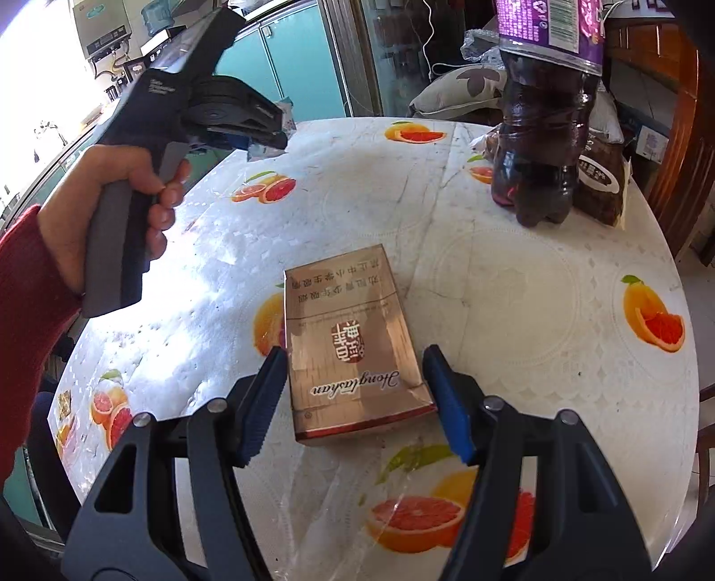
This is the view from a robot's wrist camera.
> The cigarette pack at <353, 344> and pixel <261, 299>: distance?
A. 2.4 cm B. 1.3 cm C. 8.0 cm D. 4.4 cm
C
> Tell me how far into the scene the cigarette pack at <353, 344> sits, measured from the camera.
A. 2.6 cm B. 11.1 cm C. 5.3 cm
B
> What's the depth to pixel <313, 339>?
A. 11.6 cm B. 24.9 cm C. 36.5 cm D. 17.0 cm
A
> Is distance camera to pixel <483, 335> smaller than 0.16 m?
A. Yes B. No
A
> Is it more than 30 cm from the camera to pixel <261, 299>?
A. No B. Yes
A
